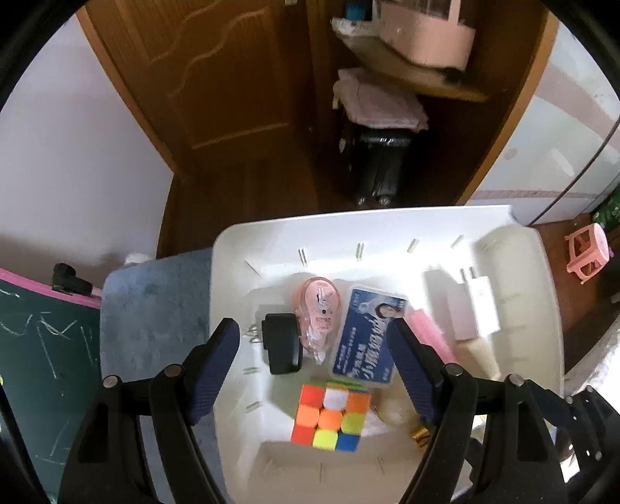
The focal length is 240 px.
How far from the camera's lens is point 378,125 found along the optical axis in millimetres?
620

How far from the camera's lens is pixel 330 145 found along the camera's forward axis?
1105 mm

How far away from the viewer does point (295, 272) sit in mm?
248

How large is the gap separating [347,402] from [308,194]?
97.1cm

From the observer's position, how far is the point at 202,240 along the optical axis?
38.89 inches

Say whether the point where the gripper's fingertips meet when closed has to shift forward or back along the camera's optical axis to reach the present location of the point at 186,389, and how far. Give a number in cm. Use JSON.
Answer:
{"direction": "back", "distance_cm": 6.6}

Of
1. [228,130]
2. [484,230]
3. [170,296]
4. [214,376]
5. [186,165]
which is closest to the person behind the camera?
[214,376]

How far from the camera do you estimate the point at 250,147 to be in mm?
1077

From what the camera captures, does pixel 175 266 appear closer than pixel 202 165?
Yes

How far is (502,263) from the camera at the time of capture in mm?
210

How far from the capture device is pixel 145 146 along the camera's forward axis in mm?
833

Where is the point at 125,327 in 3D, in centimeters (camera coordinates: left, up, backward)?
(24.8, -9.0, -24.0)

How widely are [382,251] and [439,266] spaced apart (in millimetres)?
71

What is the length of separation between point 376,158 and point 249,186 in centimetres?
61.4

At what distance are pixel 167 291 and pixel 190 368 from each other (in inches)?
8.79

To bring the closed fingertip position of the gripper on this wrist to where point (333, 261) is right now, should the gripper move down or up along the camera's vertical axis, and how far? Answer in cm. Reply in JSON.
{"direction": "up", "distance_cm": 3.3}

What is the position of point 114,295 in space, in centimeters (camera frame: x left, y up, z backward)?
(28.5, -5.2, -25.7)

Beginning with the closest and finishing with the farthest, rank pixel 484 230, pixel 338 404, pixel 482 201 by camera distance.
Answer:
pixel 338 404, pixel 484 230, pixel 482 201

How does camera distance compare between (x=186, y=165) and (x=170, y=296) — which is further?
(x=186, y=165)

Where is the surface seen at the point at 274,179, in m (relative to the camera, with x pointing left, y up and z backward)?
(0.174, 0.382, -1.082)

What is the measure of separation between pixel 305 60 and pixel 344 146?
40.0 centimetres

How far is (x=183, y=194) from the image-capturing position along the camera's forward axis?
1.103 metres

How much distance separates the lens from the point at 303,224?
0.601 feet

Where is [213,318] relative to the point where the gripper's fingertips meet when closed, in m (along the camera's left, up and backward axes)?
(0.069, -0.007, -0.026)

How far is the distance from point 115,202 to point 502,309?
3.661ft

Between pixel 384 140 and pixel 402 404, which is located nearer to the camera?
pixel 402 404

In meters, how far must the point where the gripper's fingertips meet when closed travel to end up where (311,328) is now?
0.074
